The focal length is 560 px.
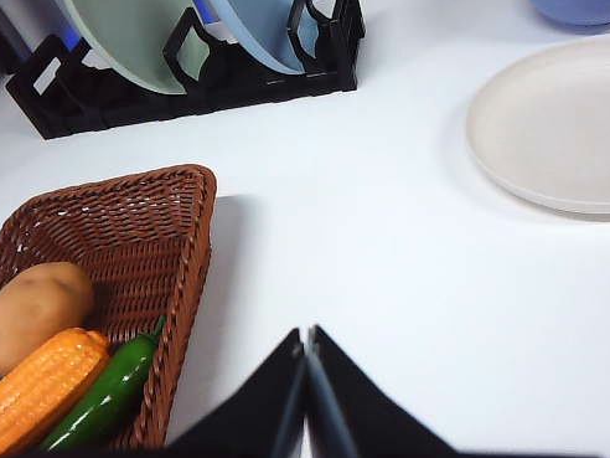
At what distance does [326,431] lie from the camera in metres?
0.10

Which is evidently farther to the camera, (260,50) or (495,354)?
(260,50)

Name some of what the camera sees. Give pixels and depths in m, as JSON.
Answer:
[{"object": "bumpy orange-yellow corn", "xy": [16, 410], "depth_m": 0.350}, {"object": "black rack", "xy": [208, 77], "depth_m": 0.644}, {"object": "glossy green cucumber", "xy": [106, 396], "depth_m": 0.354}, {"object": "smooth tan potato", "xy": [35, 314], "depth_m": 0.387}, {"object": "basket", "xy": [163, 204], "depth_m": 0.475}]

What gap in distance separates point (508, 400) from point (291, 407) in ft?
0.88

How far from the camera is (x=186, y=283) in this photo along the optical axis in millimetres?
377

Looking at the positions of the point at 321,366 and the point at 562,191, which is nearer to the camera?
the point at 321,366

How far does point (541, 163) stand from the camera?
1.450 ft

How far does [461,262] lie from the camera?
0.40 meters

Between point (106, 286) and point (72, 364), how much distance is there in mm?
114

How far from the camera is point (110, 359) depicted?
37.2 centimetres

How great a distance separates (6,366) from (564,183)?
418mm

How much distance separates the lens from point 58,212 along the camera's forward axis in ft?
1.62

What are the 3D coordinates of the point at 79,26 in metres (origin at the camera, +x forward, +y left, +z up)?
(0.541, 0.216, 0.194)

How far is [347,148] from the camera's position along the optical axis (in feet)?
1.74

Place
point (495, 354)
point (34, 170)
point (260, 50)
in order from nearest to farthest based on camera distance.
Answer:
point (495, 354)
point (260, 50)
point (34, 170)

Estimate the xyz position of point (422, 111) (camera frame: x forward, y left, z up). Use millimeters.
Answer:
(537, -112, 113)

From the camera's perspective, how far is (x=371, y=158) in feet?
1.68

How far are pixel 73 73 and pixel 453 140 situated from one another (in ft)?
1.56
